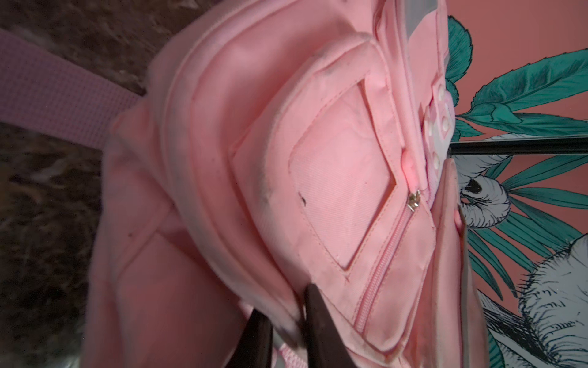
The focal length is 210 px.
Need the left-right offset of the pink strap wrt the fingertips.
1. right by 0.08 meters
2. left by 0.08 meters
2. left by 0.08 meters
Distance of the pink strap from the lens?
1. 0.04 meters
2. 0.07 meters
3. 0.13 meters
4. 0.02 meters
2. 0.07 meters
